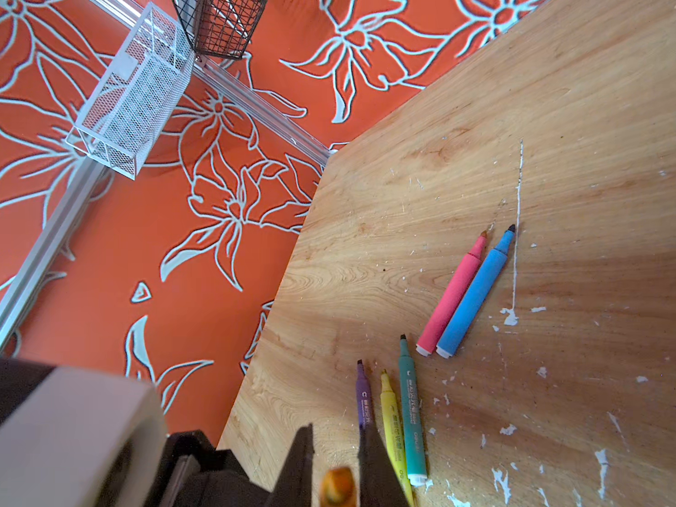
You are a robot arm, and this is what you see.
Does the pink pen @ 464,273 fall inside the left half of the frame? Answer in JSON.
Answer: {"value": "no"}
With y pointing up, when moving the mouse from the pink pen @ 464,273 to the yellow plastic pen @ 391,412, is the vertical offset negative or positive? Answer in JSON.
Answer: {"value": "negative"}
